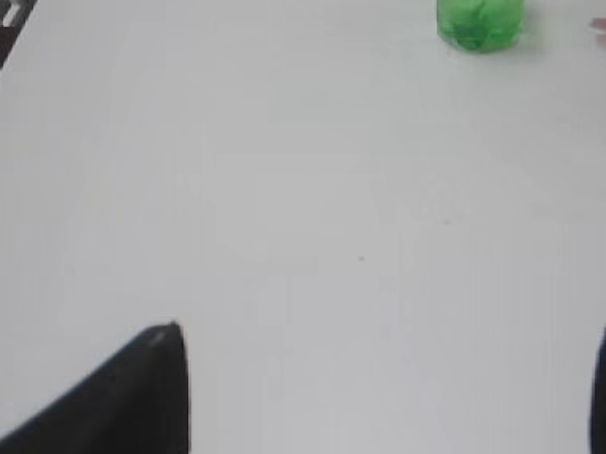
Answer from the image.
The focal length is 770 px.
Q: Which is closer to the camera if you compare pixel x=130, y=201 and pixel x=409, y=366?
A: pixel x=409, y=366
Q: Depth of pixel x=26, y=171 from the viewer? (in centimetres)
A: 53.5 centimeters
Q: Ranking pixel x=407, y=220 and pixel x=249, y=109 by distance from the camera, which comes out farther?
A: pixel x=249, y=109
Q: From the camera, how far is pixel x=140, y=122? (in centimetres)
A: 55.6 centimeters
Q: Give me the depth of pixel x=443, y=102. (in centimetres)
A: 53.6 centimeters
